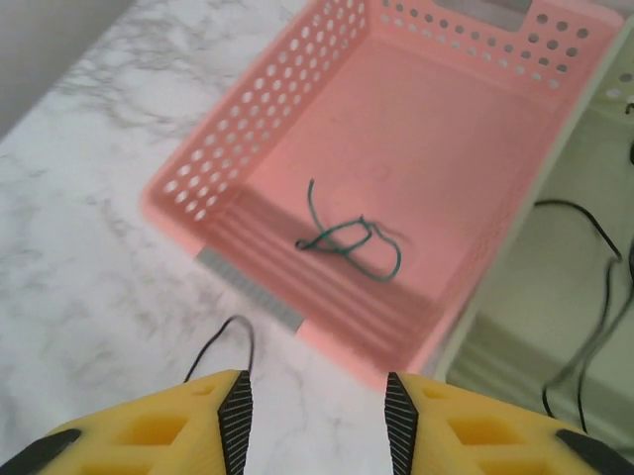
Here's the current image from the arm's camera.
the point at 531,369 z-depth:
26.4 centimetres
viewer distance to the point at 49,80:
45.8 centimetres
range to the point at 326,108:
36.4 centimetres
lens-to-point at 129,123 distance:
40.0 centimetres
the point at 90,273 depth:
34.5 centimetres
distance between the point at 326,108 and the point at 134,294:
23.8 centimetres
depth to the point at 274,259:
32.2 centimetres
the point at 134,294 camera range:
33.2 centimetres
